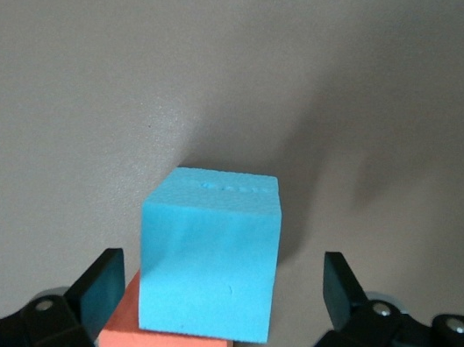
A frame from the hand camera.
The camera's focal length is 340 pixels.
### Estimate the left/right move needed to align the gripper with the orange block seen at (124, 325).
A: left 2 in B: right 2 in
A

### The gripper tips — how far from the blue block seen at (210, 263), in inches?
1 in

